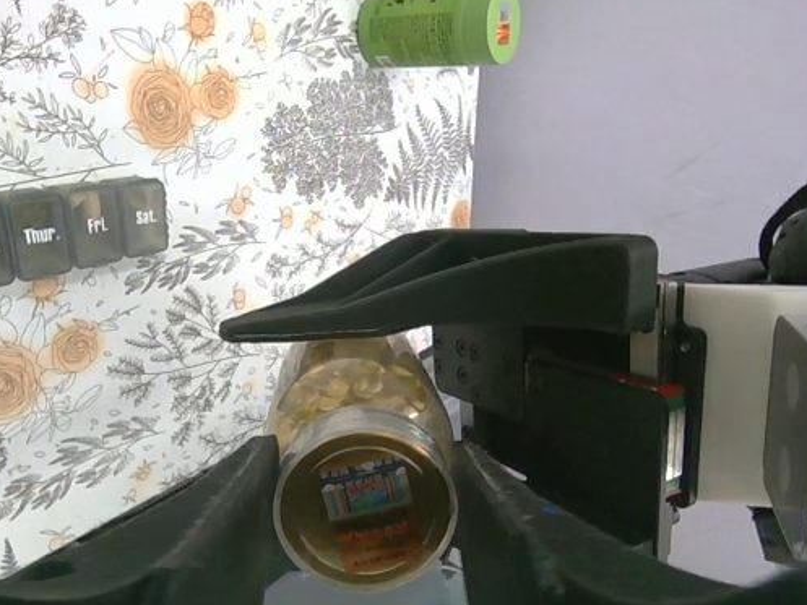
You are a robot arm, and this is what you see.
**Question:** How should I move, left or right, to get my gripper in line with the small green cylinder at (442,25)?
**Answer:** The small green cylinder at (442,25)? right.

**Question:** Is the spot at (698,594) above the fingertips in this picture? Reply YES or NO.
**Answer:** NO.

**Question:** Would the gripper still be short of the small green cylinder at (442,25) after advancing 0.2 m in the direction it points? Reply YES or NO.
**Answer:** YES.

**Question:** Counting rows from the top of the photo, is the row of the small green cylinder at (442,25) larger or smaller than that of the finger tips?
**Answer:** The row number is smaller for the small green cylinder at (442,25).

